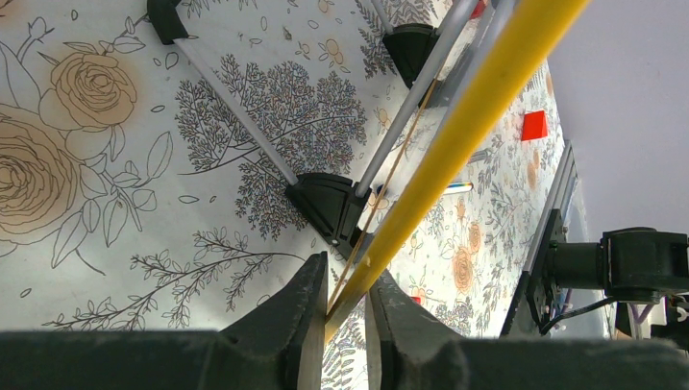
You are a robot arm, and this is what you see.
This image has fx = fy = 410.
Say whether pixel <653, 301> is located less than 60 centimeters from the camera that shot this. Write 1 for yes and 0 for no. 1
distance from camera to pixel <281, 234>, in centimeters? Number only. 20.7
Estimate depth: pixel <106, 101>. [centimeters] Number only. 15.0
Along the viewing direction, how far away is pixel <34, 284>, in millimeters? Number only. 127
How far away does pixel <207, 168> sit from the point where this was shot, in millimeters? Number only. 179
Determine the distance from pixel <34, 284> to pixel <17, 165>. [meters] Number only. 0.037
